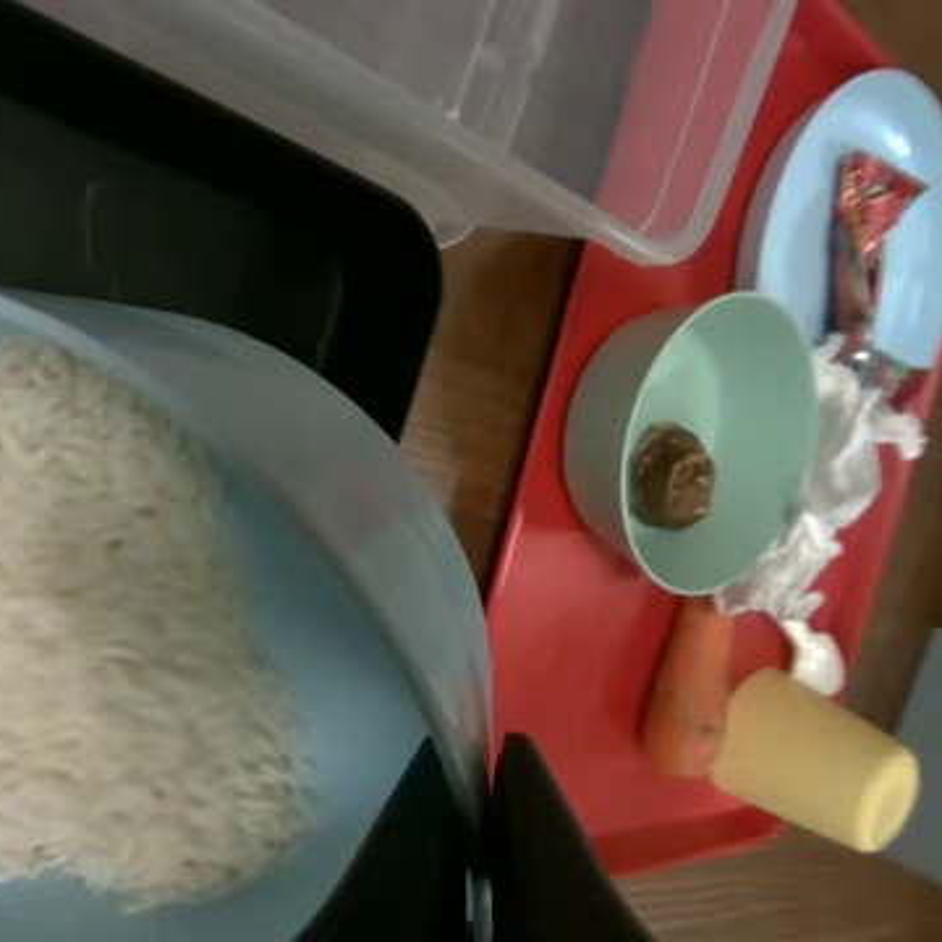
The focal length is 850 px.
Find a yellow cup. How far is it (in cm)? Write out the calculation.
Location: (812, 762)
Edge pixels: (788, 819), (844, 707)
Size in pixels = √((844 − 788)² + (819 − 707)²) = 125 px
True size ≈ 6.4 cm
Depth = focal length × true size ÷ size in pixels = 850 × 6.4 ÷ 125 = 43.5 cm
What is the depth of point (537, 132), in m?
0.297
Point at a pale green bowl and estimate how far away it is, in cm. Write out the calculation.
Location: (702, 367)
Edge pixels: (606, 541), (792, 318)
Size in pixels = √((792 − 606)² + (541 − 318)²) = 290 px
True size ≈ 11.8 cm
Depth = focal length × true size ÷ size in pixels = 850 × 11.8 ÷ 290 = 34.6 cm
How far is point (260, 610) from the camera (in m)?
0.115
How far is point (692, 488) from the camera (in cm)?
34.4
